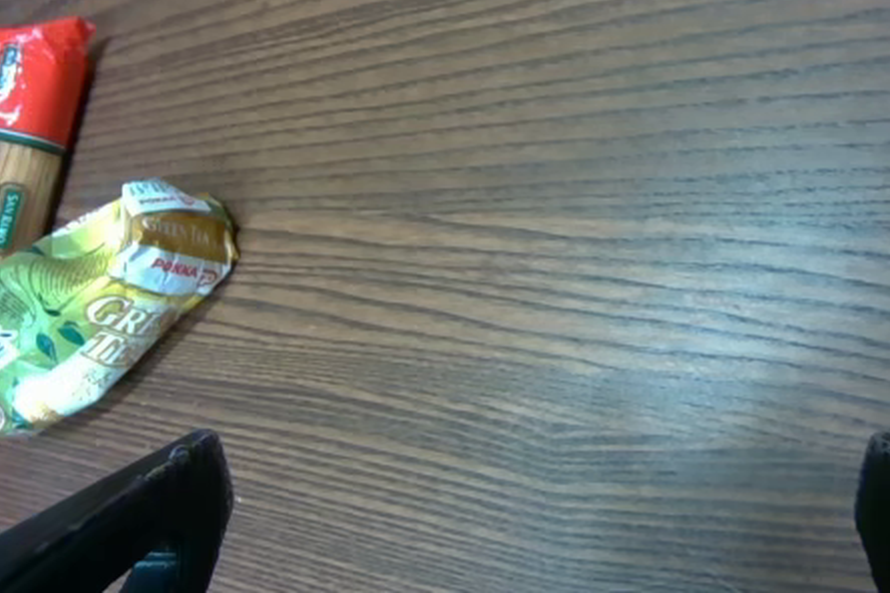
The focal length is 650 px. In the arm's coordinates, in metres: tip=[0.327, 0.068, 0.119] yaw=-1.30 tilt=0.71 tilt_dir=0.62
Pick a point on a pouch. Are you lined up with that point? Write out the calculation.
Pouch: pixel (67, 313)
Spot straight below the gripper: (648, 419)
Error right in the picture: about -0.221 m
Error up in the picture: about 0.035 m
Picture right, in the arm's axes = (cos(yaw), sin(yaw)) = (cos(-1.30), sin(-1.30)) = (0.267, -0.964)
Picture up, in the arm's axes = (-sin(yaw), cos(yaw)) = (0.964, 0.267)
Move = error right * picture right + error up * picture up = -0.221 * (0.267, -0.964) + 0.035 * (0.964, 0.267) = (-0.025, 0.222) m
Target = tip + move = (0.327, 0.068) + (-0.025, 0.222) = (0.302, 0.290) m
Distance to move = sqrt((-0.025)^2 + 0.222^2) = 0.223 m
Lined up (within 0.02 m)? 0.223 >= 0.02, so no
